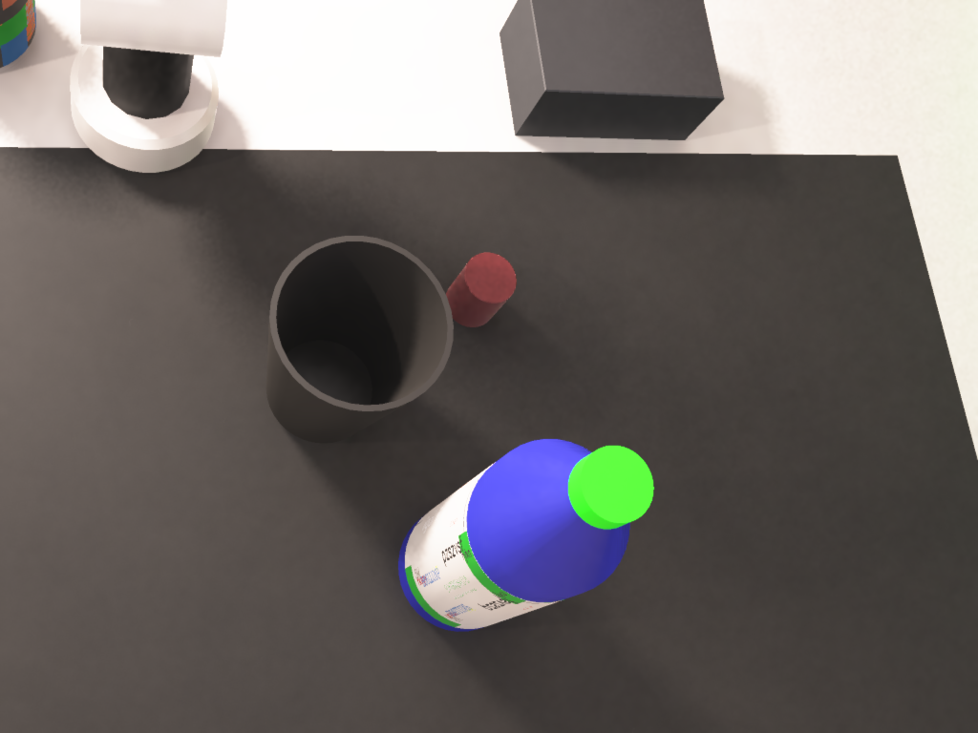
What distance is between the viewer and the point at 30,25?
0.640 m

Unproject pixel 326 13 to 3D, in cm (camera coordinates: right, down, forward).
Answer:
(-9.9, -21.6, 72.5)

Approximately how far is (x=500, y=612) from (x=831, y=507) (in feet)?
0.883

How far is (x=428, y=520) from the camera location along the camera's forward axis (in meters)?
0.595

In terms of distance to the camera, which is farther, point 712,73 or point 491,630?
point 712,73

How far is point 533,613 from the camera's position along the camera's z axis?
64.9 centimetres

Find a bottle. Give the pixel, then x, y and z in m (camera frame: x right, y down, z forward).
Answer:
(524, 534), at (0.015, 0.068, 0.481)

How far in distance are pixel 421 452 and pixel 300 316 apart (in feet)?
0.344

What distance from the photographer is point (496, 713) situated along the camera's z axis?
626mm

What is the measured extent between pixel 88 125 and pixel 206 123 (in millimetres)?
61

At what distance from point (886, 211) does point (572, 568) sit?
447 millimetres

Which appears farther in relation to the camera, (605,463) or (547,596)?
(547,596)

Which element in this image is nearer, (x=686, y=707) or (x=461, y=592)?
(x=461, y=592)

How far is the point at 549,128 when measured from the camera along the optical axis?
0.735 meters

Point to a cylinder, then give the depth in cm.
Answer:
(481, 289), 65.4 cm

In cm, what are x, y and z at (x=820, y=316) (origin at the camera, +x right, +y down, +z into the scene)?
(21.5, -3.2, 76.8)

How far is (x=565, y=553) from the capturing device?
477 millimetres

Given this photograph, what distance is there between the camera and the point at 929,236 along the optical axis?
0.817 m

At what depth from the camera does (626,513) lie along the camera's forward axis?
1.467 feet
